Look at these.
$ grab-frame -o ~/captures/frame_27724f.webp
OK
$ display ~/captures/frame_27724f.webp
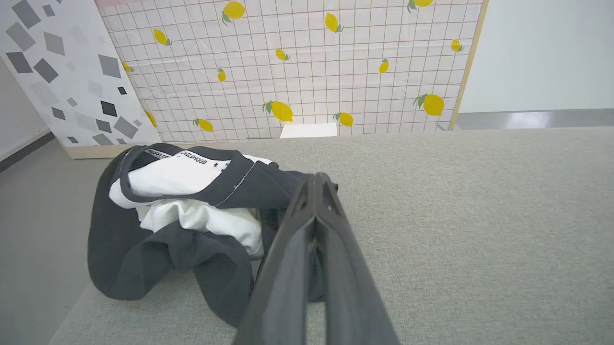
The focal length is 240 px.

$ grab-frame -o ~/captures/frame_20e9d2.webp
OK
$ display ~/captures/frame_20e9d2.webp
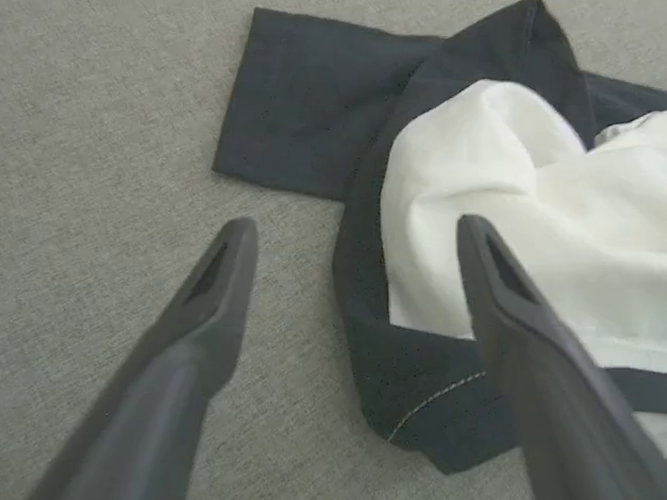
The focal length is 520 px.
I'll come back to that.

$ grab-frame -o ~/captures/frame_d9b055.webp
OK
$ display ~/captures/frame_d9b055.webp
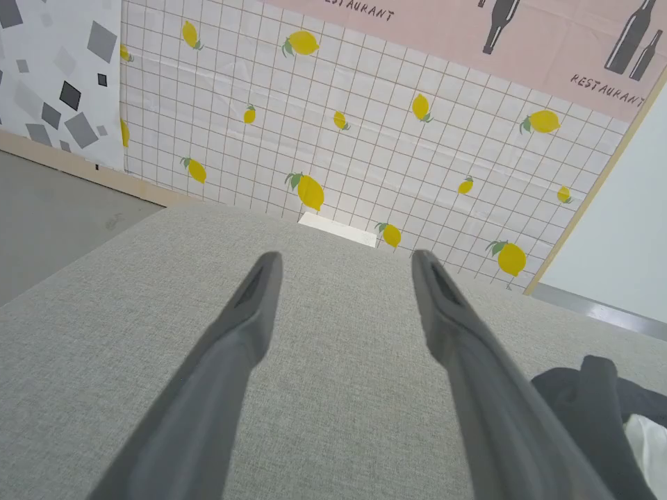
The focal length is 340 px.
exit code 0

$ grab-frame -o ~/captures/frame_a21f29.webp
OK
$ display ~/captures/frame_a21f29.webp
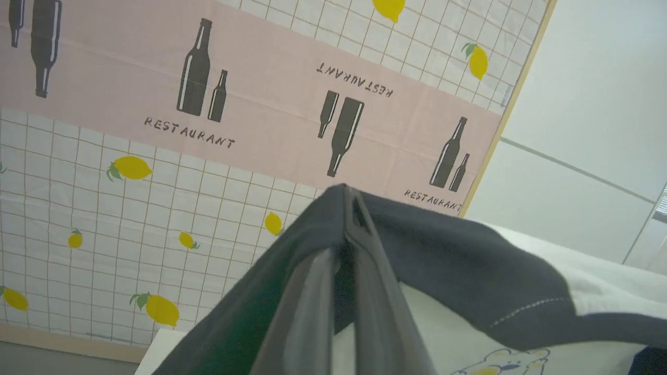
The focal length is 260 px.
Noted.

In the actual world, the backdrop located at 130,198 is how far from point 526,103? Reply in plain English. Between the backdrop located at 130,198 and point 526,103, the distance is 115.7 cm.
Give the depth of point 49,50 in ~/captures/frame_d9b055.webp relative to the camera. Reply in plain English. The distance between the lens and point 49,50 in ~/captures/frame_d9b055.webp is 89.1 cm.
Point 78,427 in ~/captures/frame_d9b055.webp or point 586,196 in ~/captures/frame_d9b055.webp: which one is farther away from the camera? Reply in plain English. For point 78,427 in ~/captures/frame_d9b055.webp versus point 586,196 in ~/captures/frame_d9b055.webp, the deeper object is point 586,196 in ~/captures/frame_d9b055.webp.
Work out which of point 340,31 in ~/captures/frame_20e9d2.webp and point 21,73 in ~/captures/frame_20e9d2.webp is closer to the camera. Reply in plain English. In the depth comparison of point 340,31 in ~/captures/frame_20e9d2.webp and point 21,73 in ~/captures/frame_20e9d2.webp, the closer one is point 21,73 in ~/captures/frame_20e9d2.webp.
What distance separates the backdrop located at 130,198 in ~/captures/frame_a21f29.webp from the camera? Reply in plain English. The distance between the lens and the backdrop located at 130,198 in ~/captures/frame_a21f29.webp is 54.3 cm.
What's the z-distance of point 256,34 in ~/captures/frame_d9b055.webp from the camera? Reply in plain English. Seen from the camera, point 256,34 in ~/captures/frame_d9b055.webp lies at a depth of 79.7 cm.
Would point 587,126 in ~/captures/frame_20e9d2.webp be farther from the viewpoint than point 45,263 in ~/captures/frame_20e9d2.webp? yes
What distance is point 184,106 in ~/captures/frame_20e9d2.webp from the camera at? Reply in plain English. The photo places point 184,106 in ~/captures/frame_20e9d2.webp at a depth of 22.1 cm.
